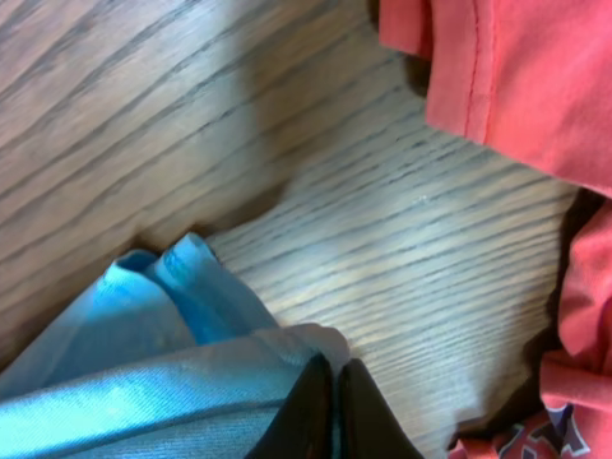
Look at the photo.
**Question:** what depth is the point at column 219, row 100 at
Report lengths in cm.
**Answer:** 12.9 centimetres, roughly.

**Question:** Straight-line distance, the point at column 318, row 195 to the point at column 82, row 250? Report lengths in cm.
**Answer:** I get 9.3 centimetres.

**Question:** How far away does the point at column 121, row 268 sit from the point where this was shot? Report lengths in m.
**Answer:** Somewhere near 0.162 metres.

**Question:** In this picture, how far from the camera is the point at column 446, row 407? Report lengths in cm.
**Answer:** The point at column 446, row 407 sits about 22.7 centimetres away.

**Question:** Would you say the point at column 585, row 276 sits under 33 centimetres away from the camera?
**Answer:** yes

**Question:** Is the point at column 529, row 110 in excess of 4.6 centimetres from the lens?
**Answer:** yes

